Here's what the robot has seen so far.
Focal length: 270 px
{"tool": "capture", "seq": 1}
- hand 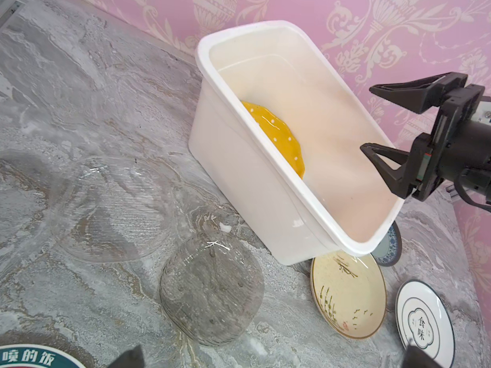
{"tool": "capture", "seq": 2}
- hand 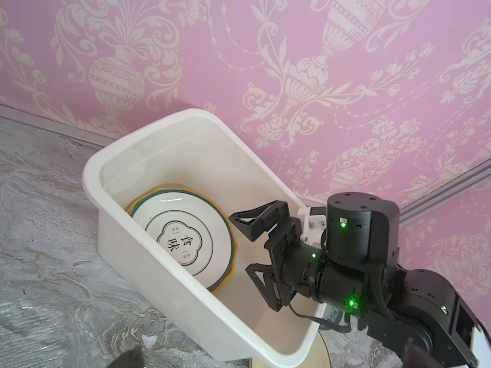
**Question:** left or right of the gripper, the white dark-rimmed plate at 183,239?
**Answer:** left

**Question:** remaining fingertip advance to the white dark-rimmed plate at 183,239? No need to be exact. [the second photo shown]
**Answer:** 33 cm

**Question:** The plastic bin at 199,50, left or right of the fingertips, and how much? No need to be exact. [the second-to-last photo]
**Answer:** left: 8 cm

